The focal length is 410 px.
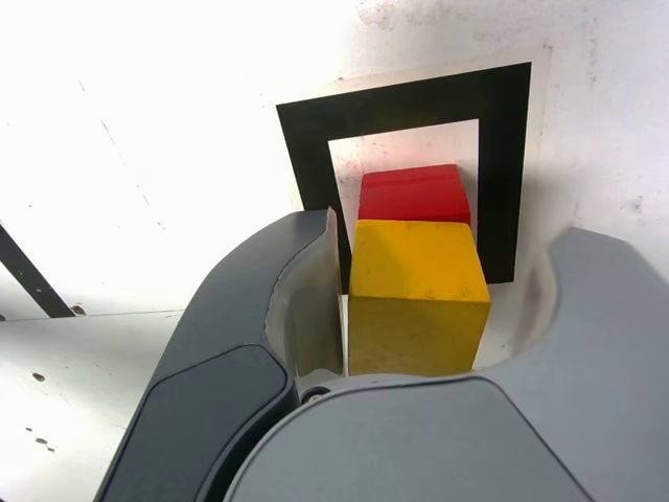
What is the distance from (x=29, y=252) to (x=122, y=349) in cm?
8.8

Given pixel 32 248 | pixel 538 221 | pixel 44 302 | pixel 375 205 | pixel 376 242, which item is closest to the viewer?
pixel 376 242

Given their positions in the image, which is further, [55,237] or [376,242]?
[55,237]

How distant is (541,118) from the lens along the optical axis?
0.157 m

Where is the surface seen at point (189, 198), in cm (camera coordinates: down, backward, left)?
(-2.6, -19.8, 6.9)

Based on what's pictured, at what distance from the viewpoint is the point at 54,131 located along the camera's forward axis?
0.184 m

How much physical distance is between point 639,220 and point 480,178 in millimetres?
74

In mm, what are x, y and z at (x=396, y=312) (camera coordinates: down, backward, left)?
(18, -119, -19)

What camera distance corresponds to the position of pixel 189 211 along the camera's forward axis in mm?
203

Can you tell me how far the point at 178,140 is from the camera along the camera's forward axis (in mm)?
180

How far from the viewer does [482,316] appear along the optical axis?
0.379ft

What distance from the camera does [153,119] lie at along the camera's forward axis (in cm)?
17.5

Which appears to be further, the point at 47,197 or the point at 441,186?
the point at 47,197

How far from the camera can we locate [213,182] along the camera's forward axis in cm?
19.1

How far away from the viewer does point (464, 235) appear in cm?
13.5

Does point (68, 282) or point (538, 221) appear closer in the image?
point (538, 221)

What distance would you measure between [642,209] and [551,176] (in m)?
0.045

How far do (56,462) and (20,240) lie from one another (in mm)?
308

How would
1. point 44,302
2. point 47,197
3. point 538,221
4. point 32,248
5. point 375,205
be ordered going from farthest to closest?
point 44,302 > point 32,248 > point 47,197 > point 538,221 > point 375,205

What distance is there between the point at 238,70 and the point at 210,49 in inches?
0.49

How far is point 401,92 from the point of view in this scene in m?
0.157

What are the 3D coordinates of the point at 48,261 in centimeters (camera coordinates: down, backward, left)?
(0.6, -23.5, 16.4)

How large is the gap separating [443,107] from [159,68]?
0.114 metres
